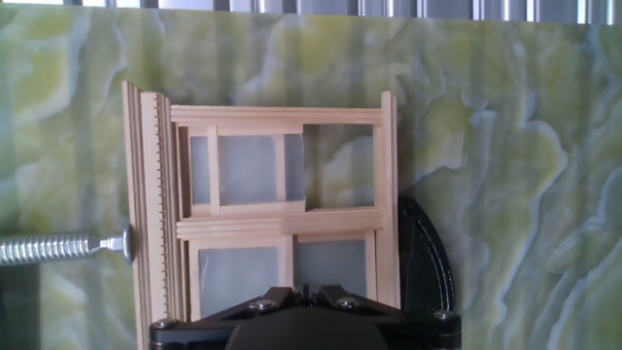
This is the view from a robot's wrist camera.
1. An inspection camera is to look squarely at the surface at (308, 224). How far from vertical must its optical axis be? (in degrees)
3
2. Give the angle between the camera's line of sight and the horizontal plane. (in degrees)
79
